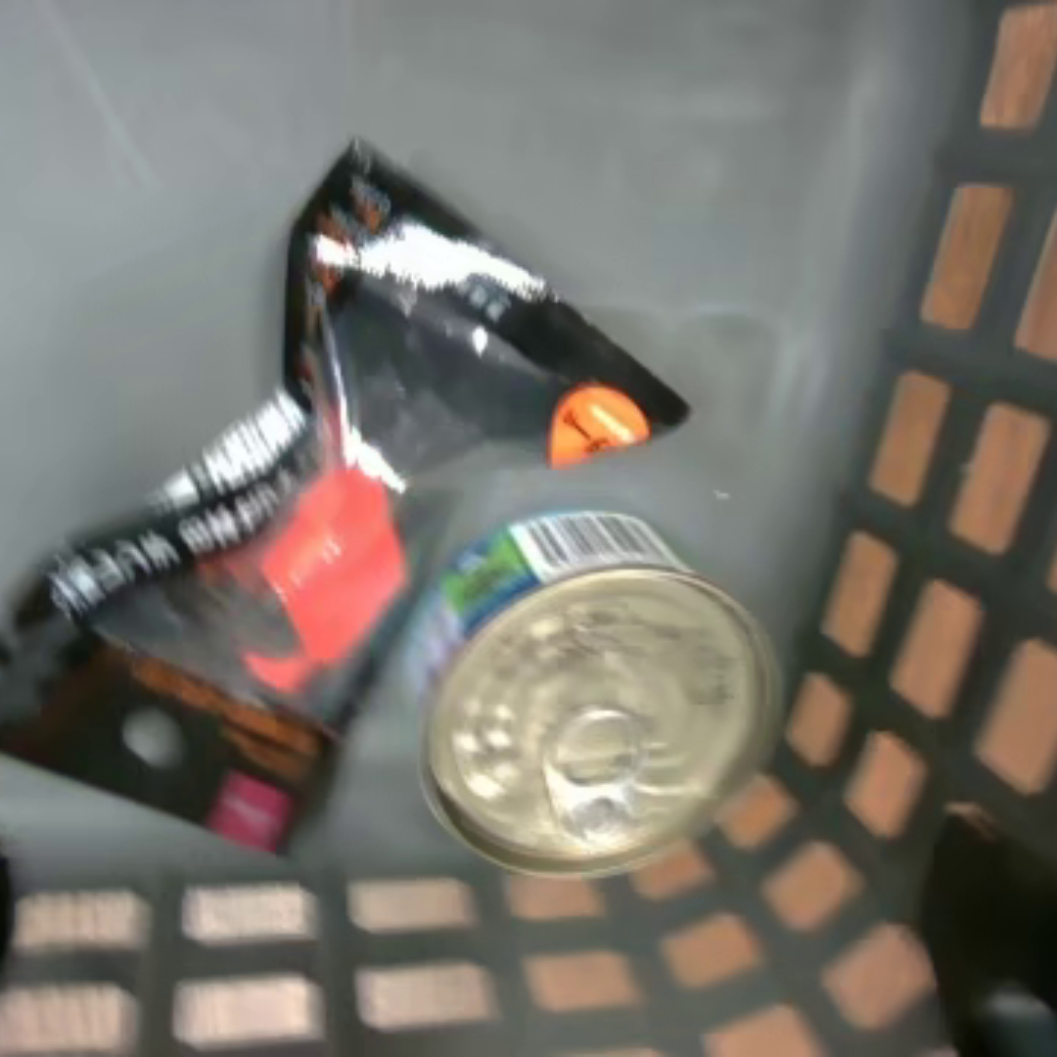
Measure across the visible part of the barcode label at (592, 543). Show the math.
Physical size ≈ 2.9 cm
Endpoints: (522, 550), (659, 538)
Size in the image = √((659 - 522)² + (550 - 538)²) = 138 px
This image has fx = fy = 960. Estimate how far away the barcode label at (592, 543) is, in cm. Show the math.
Distance from the camera = focal length × physical size / size in the image = 960 × 2.9 / 138 = 20.2 cm
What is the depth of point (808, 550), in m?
0.21
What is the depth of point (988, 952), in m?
0.08
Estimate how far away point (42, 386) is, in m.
0.18
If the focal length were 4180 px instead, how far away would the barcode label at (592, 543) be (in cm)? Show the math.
Distance from the camera = focal length × physical size / size in the image = 4180 × 2.9 / 138 = 87.8 cm
